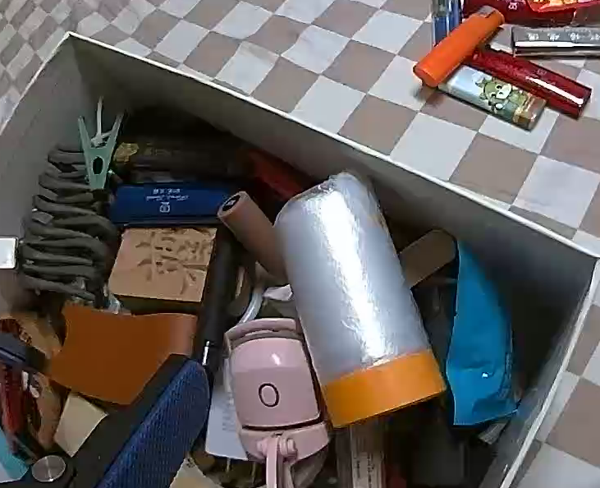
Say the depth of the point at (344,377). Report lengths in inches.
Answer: Close to 6.3 inches.
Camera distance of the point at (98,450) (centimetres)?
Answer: Depth: 8.3 centimetres.
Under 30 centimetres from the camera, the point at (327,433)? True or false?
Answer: true
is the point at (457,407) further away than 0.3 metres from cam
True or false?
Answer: false
